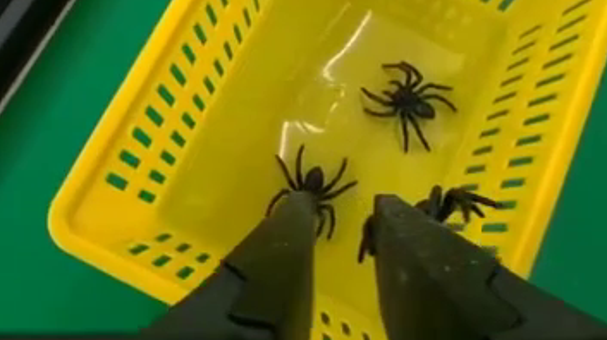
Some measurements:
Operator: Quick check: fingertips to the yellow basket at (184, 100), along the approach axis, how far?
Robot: 68 mm
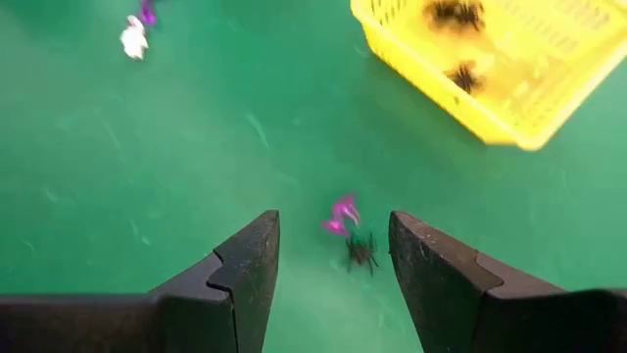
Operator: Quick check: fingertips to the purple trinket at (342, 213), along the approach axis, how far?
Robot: 131 mm
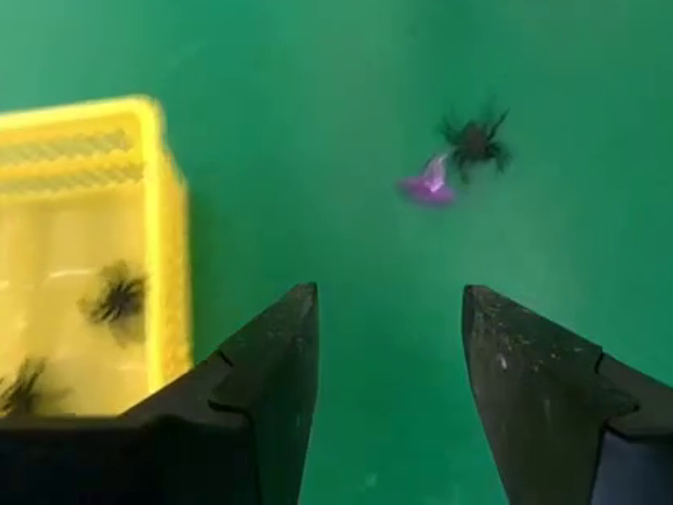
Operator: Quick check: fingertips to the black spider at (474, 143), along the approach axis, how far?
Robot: 121 mm
